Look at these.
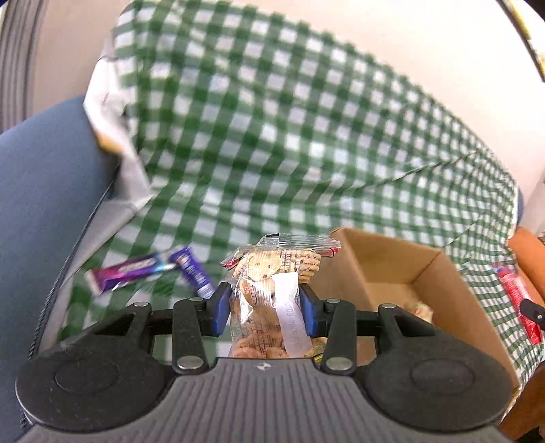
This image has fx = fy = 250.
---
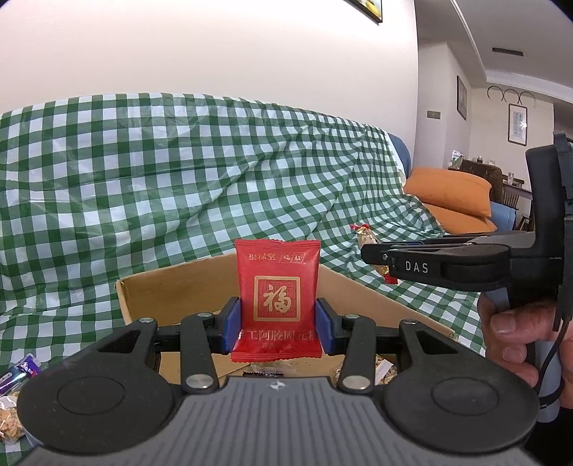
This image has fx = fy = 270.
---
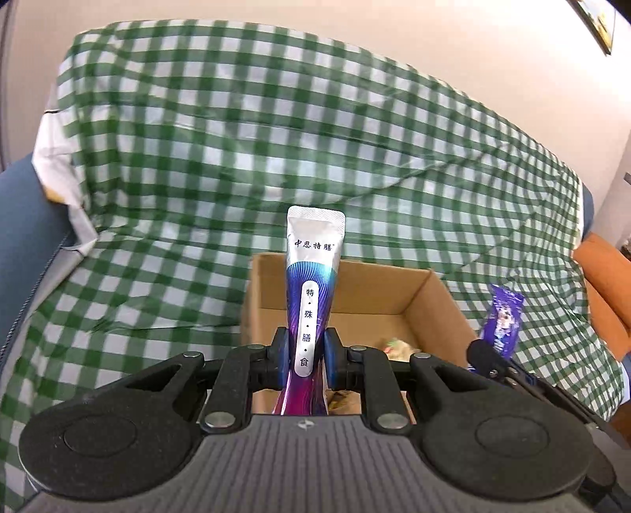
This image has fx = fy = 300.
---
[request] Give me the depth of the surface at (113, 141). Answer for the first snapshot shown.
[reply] Roughly 12.2 inches
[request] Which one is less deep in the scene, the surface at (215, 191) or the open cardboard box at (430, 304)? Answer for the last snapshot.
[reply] The open cardboard box at (430, 304)
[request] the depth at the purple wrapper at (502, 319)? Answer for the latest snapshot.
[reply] Roughly 6.5 inches
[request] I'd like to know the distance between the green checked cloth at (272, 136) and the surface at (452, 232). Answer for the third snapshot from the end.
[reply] Roughly 24.3 inches
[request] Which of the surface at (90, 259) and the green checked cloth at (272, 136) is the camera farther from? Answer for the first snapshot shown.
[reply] The green checked cloth at (272, 136)
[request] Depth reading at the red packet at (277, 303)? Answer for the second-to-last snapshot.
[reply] Roughly 5.9 inches
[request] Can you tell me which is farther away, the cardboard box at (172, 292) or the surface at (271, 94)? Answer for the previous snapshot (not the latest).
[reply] The surface at (271, 94)
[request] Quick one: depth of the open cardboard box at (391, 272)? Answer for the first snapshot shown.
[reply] Roughly 17.4 inches
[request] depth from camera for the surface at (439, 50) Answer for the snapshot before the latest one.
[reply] Roughly 83.6 inches
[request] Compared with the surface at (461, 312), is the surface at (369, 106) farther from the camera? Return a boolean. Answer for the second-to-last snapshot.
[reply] True
